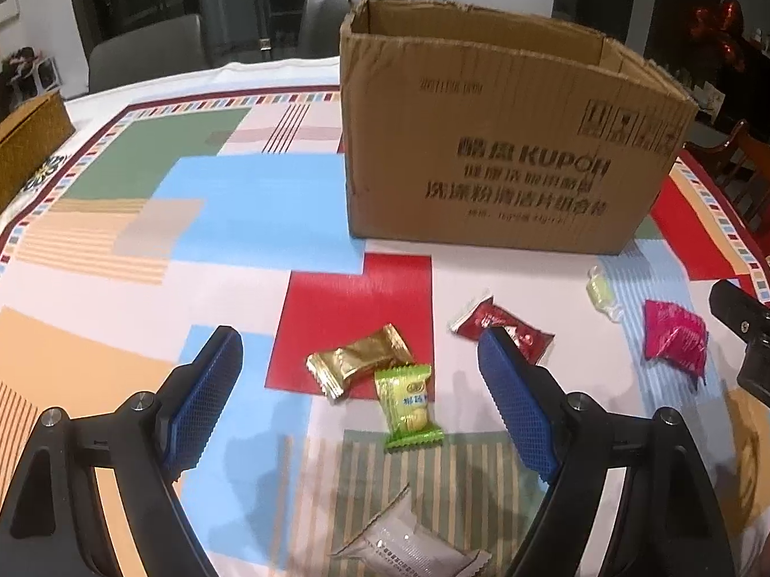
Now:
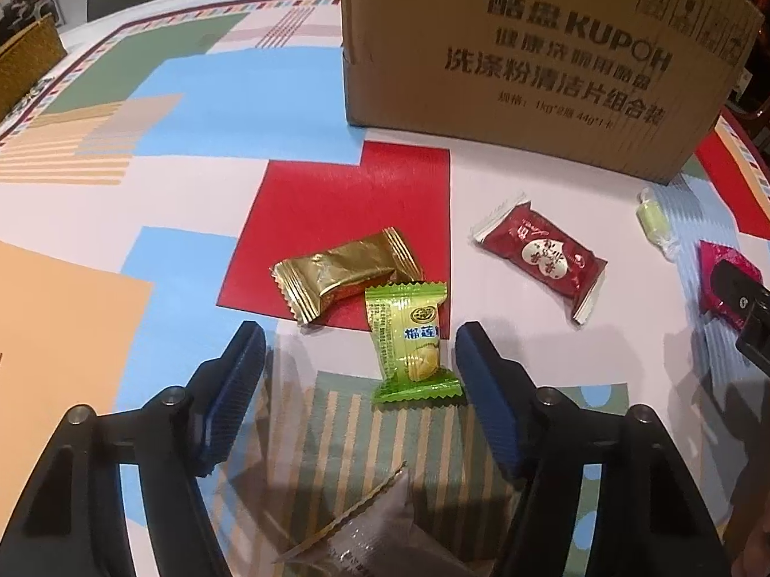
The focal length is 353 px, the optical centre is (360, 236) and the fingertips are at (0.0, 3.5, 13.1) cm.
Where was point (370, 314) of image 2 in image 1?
[378, 389]
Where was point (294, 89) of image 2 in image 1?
[302, 200]
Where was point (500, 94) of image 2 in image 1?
[469, 211]
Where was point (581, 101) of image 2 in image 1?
[535, 208]
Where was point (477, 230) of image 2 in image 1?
[453, 323]
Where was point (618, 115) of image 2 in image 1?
[566, 213]
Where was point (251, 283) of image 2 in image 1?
[290, 371]
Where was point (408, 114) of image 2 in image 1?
[398, 228]
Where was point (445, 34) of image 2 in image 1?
[425, 172]
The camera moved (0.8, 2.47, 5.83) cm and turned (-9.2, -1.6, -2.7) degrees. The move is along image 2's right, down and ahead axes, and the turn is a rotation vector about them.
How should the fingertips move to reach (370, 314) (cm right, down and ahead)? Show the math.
In image 1: (378, 389)
Lens distortion: too large to triangulate
Depth ≈ 13.0 cm
Right of the camera = (x - centre x) · depth / focal length = (370 - 360) · 13.0 / 353 = 0.4 cm
Down from the camera = (y - centre y) · depth / focal length = (314 - 236) · 13.0 / 353 = 2.9 cm
From the fingertips = (right, down, depth) - fingertips = (0.4, 2.9, 13.0) - (0.0, 3.5, 13.1) = (0.4, -0.6, -0.1) cm
Would closing now pinch that exact spot? yes
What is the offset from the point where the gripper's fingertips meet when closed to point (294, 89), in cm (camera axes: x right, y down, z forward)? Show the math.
In image 1: (302, 200)
Lens distortion: too large to triangulate
Depth ≈ 23.2 cm
Right of the camera ≈ -4.6 cm
Down from the camera ≈ -10.5 cm
From the fingertips = (right, down, depth) - fingertips = (-4.6, -10.5, 23.2) - (0.0, 3.5, 13.1) = (-4.6, -14.0, 10.1) cm
Would closing now pinch that exact spot? no
